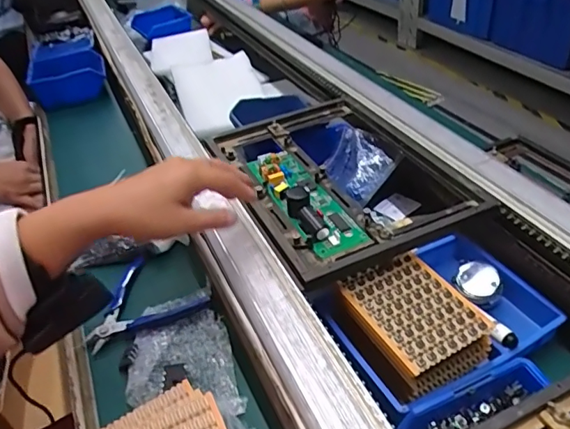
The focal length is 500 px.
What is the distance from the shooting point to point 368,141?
71.0 cm

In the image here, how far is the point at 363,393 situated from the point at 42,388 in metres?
0.483

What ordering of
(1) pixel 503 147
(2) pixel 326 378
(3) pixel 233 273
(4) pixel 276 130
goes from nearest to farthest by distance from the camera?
(2) pixel 326 378 → (3) pixel 233 273 → (4) pixel 276 130 → (1) pixel 503 147

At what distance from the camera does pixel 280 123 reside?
2.269 ft

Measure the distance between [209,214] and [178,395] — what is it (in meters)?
0.151

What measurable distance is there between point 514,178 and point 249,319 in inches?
12.60

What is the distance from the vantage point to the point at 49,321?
15.23 inches

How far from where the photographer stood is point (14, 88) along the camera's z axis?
4.314 feet

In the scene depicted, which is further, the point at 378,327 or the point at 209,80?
the point at 209,80

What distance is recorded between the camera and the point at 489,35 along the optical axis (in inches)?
101.66

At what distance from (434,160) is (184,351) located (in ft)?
1.149

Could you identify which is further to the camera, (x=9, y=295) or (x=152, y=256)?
(x=152, y=256)

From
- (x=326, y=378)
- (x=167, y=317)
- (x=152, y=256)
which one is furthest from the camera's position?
(x=152, y=256)

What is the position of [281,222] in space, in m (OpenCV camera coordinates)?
(-0.003, 0.009, 0.522)

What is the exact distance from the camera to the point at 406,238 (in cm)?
47.5

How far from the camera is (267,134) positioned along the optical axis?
682 millimetres

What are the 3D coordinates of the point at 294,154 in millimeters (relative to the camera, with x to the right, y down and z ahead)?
(12, -75, 627)

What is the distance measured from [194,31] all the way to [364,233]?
3.278 feet

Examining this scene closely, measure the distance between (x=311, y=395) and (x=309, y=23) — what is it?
1378 mm

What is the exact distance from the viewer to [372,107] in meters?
0.692

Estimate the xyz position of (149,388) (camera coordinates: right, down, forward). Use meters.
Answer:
(-0.119, 0.152, 0.440)

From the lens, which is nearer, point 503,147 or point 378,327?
point 378,327

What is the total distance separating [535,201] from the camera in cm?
49.7
